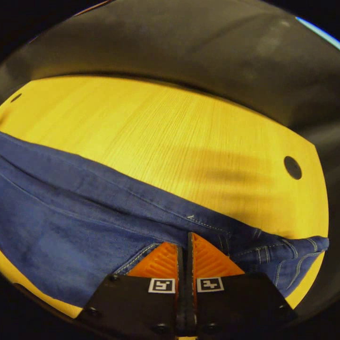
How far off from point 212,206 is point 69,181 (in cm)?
16.8

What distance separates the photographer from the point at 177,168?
17.3 cm

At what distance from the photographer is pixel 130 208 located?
5.68 inches

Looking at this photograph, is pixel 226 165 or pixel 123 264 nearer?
pixel 123 264

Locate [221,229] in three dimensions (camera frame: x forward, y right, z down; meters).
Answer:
(0.144, 0.054, 0.073)

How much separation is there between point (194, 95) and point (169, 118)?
0.098 metres

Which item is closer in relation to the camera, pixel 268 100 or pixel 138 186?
pixel 138 186

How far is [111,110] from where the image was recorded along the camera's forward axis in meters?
0.204

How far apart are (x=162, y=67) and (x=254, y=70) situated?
166 mm

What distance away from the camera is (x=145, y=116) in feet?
0.667

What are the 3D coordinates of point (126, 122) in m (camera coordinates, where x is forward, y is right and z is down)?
(0.194, -0.062, -0.073)

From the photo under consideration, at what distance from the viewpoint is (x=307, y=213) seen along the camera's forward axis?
0.553 feet

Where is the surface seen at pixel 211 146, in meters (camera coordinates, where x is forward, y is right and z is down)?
(0.195, 0.056, -0.036)

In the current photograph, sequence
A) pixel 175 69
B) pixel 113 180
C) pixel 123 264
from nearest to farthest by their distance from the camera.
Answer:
pixel 123 264 < pixel 113 180 < pixel 175 69

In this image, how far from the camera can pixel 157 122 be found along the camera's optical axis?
20.1 cm

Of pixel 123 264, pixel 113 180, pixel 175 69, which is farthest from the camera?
pixel 175 69

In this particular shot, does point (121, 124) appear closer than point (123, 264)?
No

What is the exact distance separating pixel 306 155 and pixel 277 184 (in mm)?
174

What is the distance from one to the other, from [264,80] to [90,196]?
336 mm

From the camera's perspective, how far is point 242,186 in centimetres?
17.6

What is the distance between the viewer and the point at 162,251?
10.5 centimetres

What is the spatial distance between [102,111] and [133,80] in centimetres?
12.1

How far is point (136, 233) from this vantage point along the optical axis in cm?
13.0
